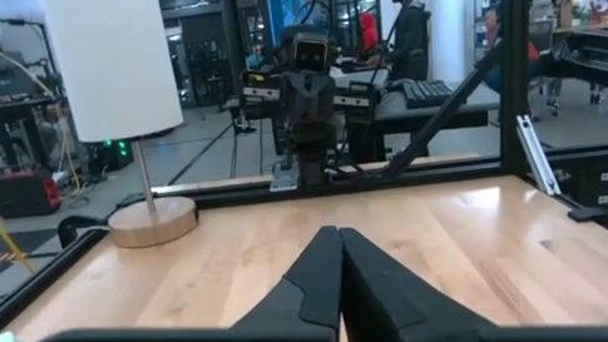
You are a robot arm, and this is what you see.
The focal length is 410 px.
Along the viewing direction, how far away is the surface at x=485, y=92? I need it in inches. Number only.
44.0
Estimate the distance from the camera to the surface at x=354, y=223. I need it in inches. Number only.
24.0
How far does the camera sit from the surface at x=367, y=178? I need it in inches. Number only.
29.1
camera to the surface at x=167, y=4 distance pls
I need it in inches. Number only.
193.4
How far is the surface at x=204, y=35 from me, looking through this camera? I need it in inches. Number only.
193.4
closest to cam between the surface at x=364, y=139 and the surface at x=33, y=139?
surface at x=364, y=139
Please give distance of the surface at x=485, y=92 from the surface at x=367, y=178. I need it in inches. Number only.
23.2
